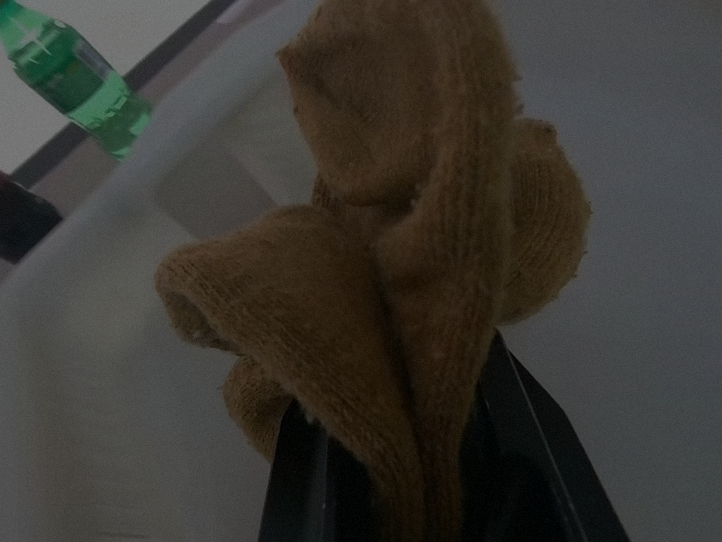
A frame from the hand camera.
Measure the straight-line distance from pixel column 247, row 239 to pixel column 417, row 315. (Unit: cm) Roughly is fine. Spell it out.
three centimetres
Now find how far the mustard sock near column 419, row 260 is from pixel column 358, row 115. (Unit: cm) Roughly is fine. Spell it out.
three centimetres
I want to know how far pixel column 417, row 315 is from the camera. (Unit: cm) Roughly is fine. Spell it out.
six centimetres
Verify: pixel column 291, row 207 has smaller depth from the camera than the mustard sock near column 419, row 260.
no
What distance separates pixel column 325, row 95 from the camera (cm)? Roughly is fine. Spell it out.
eight centimetres
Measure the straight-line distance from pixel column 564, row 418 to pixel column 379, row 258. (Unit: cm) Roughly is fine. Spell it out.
three centimetres
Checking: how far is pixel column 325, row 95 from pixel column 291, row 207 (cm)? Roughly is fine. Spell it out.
two centimetres
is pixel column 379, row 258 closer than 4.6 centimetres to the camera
no
